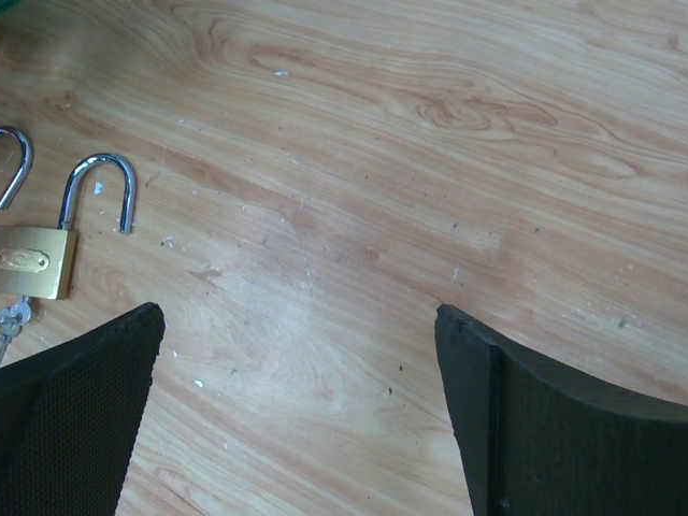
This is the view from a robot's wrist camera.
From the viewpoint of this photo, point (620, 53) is 11.0 inches away.
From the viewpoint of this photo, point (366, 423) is 10.8 inches away.
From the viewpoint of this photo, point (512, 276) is 10.7 inches away.
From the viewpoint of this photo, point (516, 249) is 10.8 inches away.
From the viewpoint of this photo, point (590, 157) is 10.8 inches away.
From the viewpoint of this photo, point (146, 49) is 13.5 inches away.
